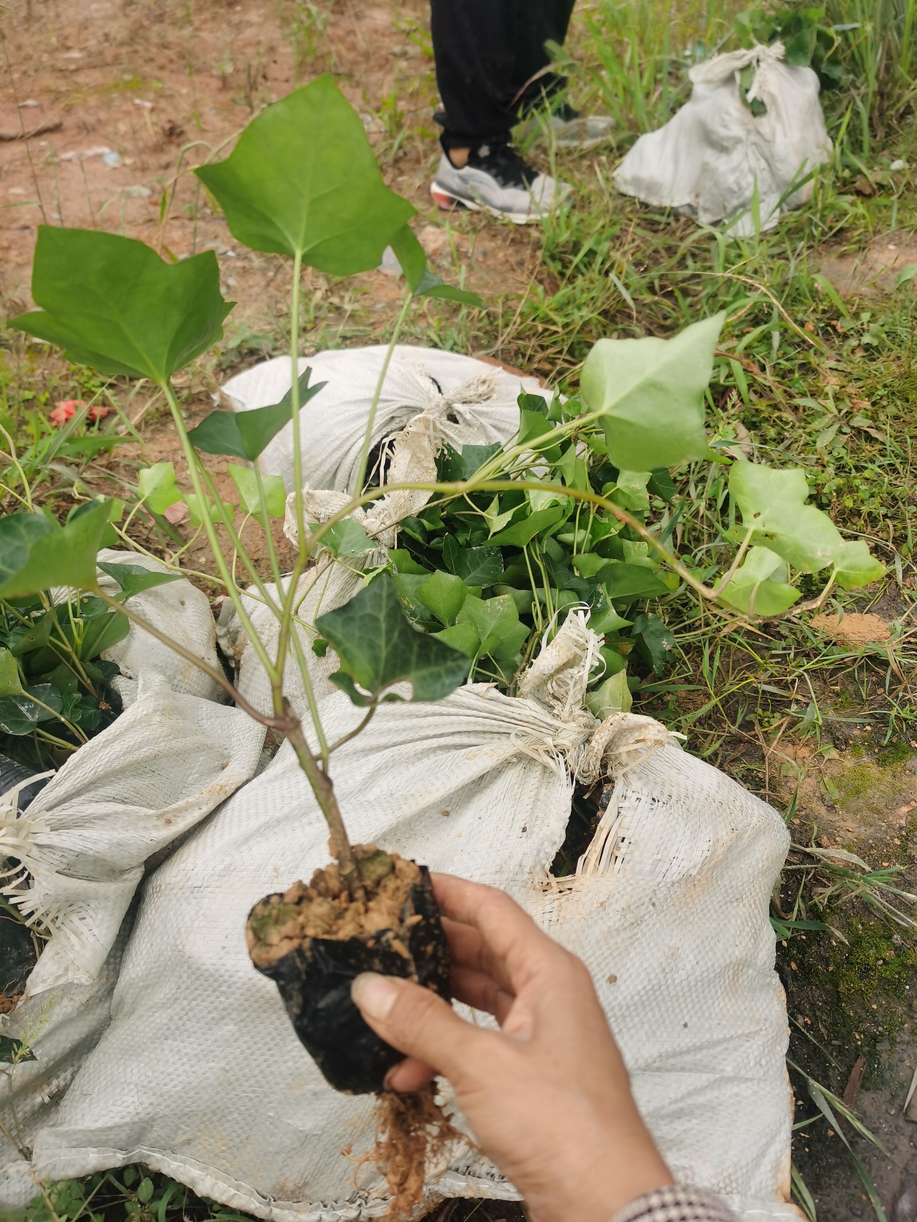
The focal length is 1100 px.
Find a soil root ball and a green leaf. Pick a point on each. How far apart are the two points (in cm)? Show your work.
Soil root ball: at (344, 950), depth ≈ 43.5 cm
Green leaf: at (122, 303), depth ≈ 43.2 cm
Gap across the image ≈ 27.0 cm
Depth gap = 43.5 − 43.2 = 0.3 cm
Distance = √(gap across the image² + depth gap²) = √(27.0² + 0.3²) = 27.0 cm
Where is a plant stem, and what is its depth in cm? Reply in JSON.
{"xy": [213, 535], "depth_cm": 47.5}
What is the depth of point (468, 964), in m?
0.50
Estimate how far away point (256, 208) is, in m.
0.44
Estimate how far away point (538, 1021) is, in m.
0.41
